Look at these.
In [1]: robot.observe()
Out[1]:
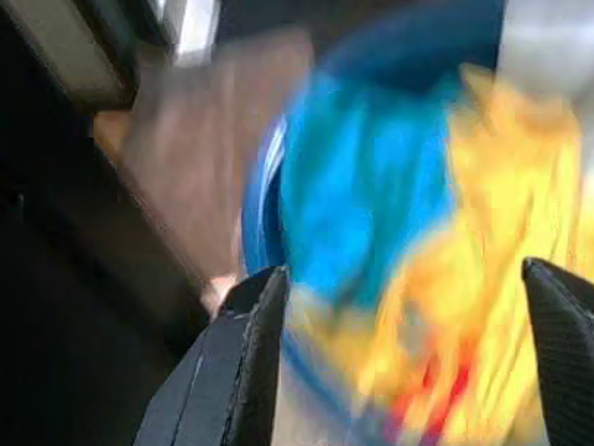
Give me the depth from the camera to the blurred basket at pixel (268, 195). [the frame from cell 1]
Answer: 317 millimetres.
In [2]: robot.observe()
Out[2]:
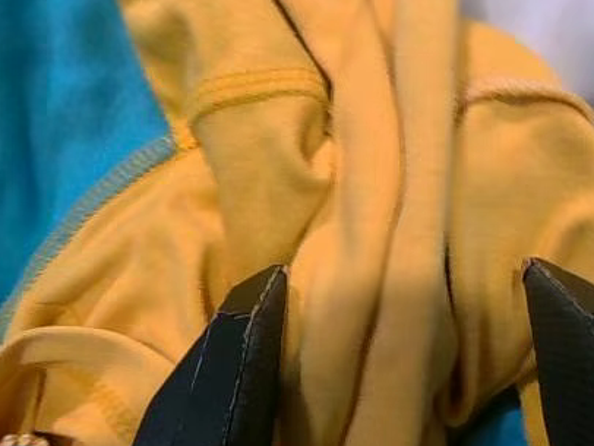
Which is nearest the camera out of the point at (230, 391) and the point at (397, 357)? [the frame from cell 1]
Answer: The point at (230, 391).
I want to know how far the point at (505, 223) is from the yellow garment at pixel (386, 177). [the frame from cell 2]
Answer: 25 millimetres.
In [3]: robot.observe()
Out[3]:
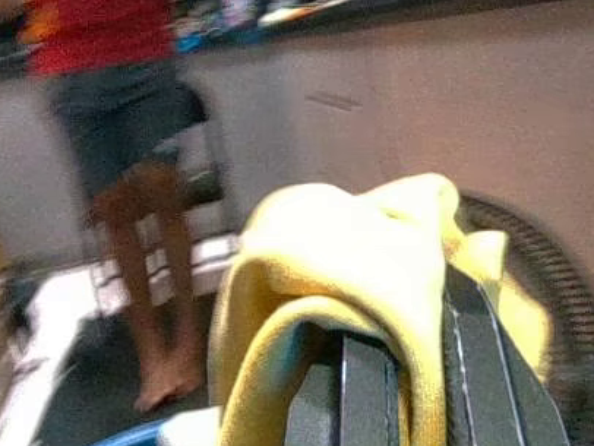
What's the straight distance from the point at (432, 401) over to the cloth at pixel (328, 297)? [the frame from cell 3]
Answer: 19 millimetres.
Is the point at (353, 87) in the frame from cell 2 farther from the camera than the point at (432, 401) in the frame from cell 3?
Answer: Yep.
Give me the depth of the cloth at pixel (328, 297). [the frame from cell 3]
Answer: 80 millimetres.
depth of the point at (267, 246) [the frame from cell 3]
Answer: 88 millimetres.
